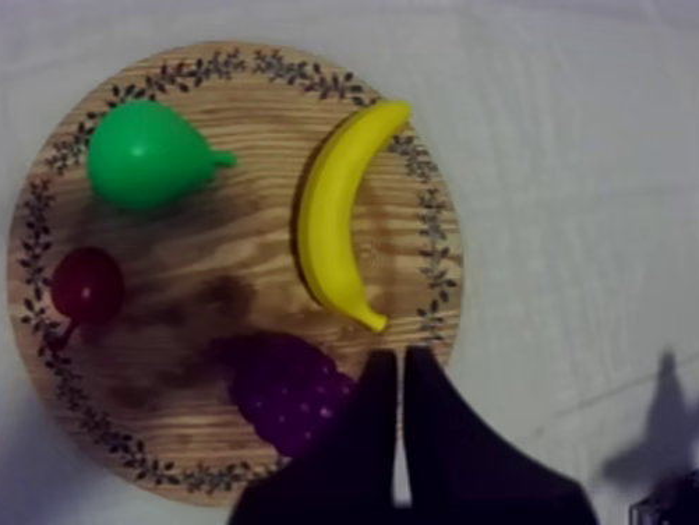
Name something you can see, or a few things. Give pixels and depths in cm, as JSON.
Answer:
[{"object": "grapes", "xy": [285, 394], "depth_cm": 33.0}]

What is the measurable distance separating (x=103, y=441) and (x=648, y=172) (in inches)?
20.65

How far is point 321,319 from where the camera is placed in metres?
0.387

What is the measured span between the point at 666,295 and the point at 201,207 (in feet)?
1.377

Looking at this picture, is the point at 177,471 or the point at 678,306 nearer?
the point at 177,471

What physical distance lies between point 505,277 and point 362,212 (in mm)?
126

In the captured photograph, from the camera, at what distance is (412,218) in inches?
15.95

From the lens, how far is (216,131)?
0.378 m

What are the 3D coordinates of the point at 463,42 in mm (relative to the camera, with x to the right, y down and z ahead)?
(97, -191, 434)

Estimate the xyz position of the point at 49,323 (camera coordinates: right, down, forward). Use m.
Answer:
(-0.212, 0.042, 0.336)

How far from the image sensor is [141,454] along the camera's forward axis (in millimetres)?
346

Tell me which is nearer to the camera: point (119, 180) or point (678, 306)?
point (119, 180)

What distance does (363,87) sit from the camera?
401mm

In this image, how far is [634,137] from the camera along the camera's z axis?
462 millimetres

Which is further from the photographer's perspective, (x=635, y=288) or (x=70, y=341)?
(x=635, y=288)

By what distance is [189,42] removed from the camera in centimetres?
37.8

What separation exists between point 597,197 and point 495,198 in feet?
0.346

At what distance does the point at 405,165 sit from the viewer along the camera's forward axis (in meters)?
0.407
